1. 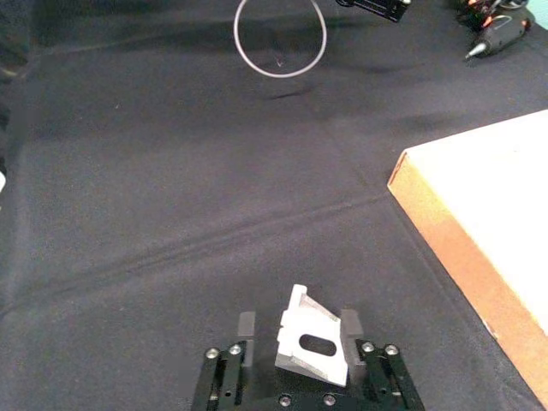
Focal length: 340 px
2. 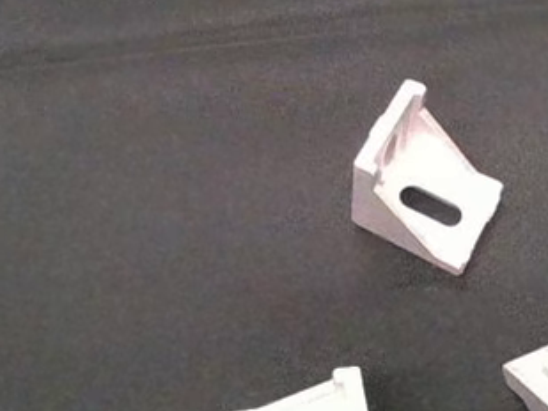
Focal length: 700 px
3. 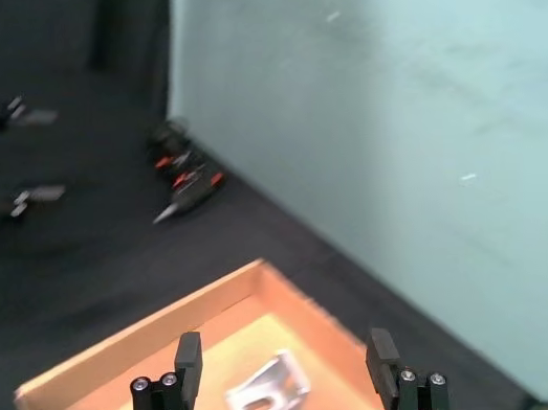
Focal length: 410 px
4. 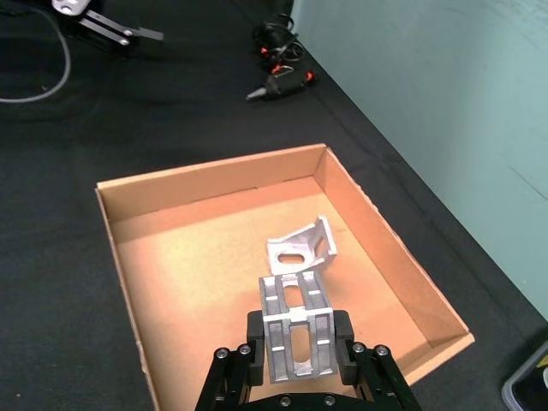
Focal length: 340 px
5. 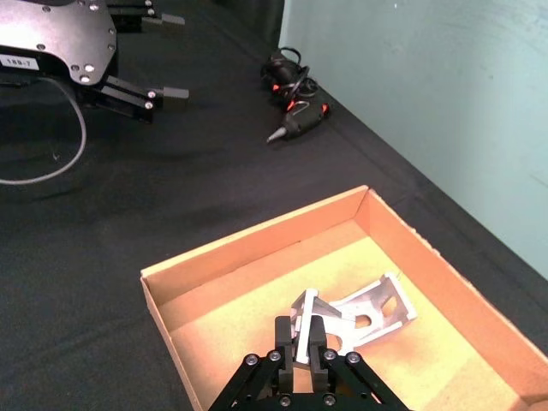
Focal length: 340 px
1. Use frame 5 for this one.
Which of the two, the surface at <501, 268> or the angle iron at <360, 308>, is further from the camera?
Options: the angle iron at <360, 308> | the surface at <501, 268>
the surface at <501, 268>
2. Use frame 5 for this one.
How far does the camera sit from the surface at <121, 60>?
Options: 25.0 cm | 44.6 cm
44.6 cm
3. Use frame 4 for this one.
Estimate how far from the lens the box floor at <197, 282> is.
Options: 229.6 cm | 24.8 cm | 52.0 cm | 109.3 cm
24.8 cm
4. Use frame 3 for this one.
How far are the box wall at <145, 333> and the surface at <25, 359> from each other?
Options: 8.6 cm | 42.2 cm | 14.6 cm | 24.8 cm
8.6 cm
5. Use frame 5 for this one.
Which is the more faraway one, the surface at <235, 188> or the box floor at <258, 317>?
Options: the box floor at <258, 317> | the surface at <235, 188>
the surface at <235, 188>
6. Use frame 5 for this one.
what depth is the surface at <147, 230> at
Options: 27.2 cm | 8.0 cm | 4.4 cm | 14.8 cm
27.2 cm
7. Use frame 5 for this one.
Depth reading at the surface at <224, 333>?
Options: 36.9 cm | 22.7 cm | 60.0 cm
22.7 cm
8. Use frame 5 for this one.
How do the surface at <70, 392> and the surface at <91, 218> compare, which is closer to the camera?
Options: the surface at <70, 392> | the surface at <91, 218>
the surface at <70, 392>
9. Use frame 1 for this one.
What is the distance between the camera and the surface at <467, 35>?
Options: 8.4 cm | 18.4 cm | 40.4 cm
40.4 cm
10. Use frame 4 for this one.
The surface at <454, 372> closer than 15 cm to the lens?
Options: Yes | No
No
